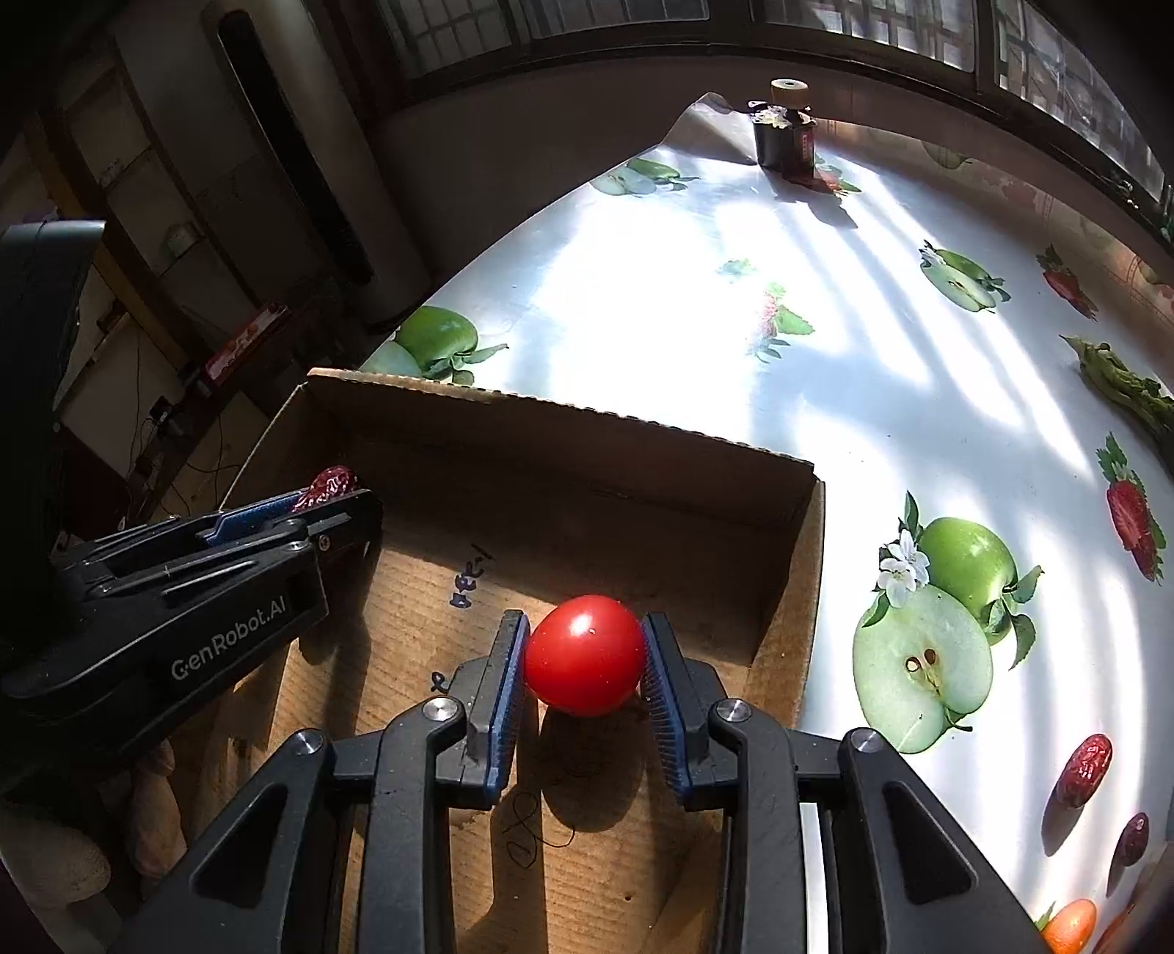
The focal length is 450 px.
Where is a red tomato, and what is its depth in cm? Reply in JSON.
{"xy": [585, 654], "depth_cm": 10.1}
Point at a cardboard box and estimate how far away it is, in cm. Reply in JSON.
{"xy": [560, 501], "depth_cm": 15.2}
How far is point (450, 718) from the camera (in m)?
0.075
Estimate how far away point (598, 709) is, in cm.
10.3
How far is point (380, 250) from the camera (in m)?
1.381
